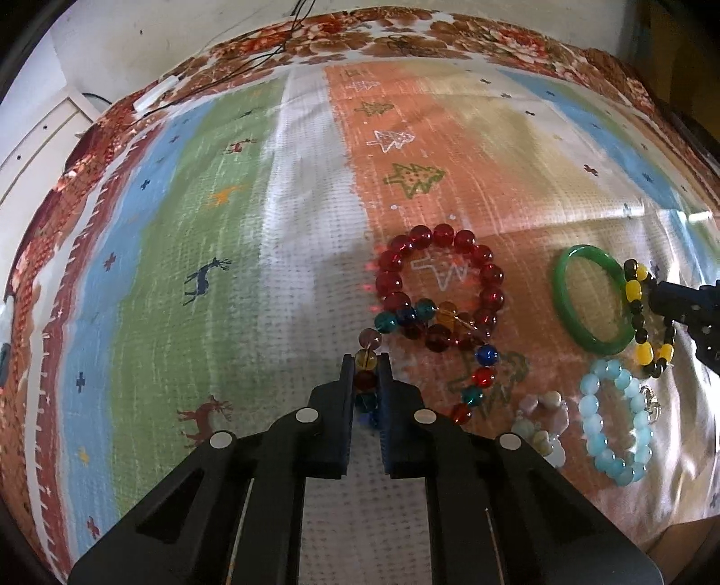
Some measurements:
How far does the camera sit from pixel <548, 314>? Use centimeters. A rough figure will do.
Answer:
13cm
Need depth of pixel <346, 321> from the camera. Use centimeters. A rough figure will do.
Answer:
13cm
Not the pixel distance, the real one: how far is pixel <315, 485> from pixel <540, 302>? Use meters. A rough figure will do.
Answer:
0.14m
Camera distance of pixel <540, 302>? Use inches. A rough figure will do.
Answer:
5in
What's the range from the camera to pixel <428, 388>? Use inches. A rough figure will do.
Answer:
5in
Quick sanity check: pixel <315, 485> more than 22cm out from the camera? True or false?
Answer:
false
